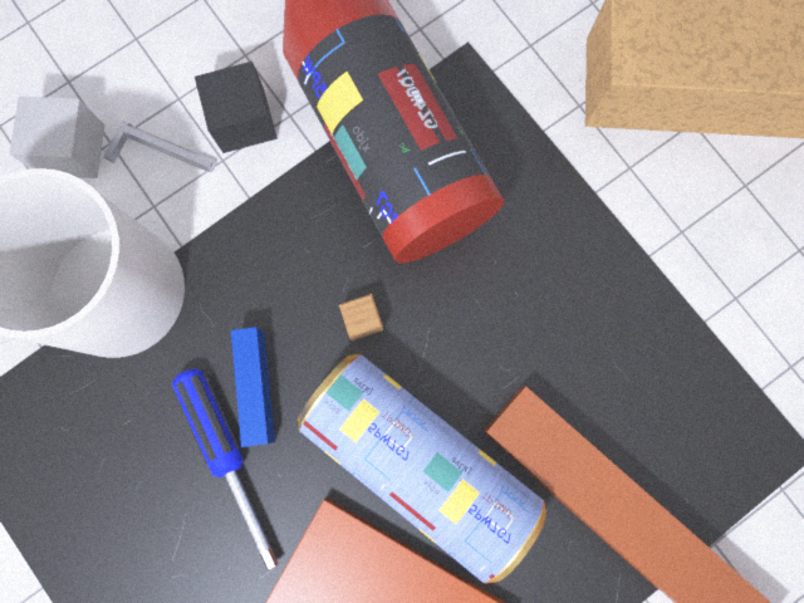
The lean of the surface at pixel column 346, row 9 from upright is 84 deg.
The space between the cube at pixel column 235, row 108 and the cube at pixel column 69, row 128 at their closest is 7cm.
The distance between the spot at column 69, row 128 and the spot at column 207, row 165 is 8cm.
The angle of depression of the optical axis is 80 deg.
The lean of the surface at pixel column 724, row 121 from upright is 0 deg.
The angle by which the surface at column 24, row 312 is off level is 90 deg.
